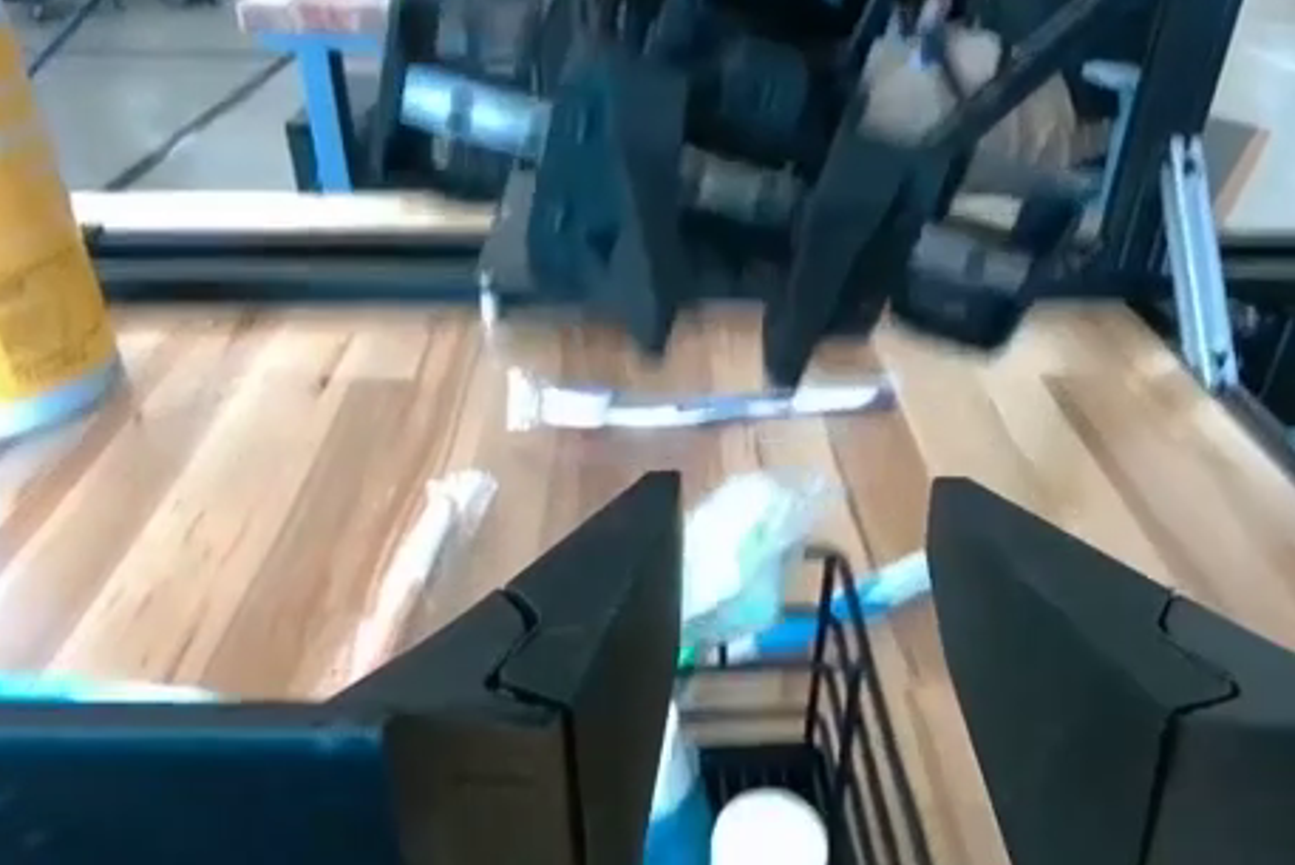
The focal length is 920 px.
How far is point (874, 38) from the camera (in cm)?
23.7
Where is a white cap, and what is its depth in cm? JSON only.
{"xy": [763, 818], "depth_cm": 18.0}
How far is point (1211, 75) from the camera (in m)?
0.54
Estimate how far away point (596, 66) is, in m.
0.21
